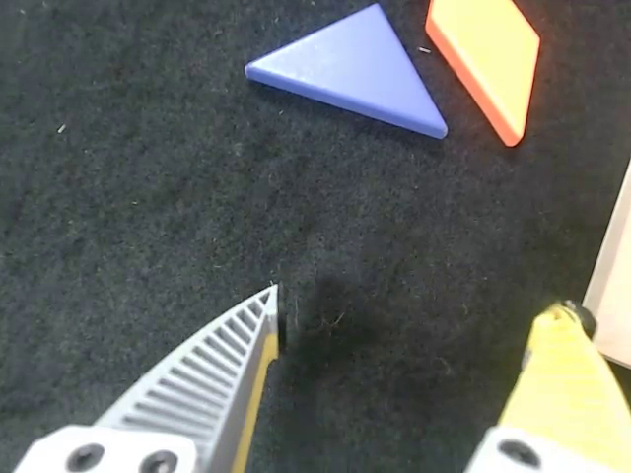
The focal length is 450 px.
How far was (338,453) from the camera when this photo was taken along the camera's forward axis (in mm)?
132

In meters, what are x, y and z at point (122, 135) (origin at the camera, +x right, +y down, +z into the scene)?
(-0.059, -0.031, 0.147)

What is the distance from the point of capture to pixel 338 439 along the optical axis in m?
0.13

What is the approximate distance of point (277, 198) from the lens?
14.2cm

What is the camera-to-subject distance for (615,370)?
132 millimetres

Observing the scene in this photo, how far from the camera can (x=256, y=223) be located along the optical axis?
141 millimetres

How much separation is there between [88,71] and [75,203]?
1.76 inches

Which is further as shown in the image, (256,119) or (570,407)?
(256,119)

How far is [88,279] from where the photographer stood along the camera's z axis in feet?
0.46

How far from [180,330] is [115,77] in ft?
0.28

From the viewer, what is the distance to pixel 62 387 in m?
0.14

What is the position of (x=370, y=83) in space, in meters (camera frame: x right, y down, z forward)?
(0.020, -0.045, 0.136)

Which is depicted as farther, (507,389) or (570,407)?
(507,389)

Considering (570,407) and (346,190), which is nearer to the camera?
(570,407)

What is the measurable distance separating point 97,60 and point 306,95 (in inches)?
2.82

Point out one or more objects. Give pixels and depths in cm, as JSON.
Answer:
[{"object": "purple triangle", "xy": [354, 69], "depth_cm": 13.7}]

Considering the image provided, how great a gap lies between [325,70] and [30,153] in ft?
0.33

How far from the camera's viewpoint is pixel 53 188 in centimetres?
14.5
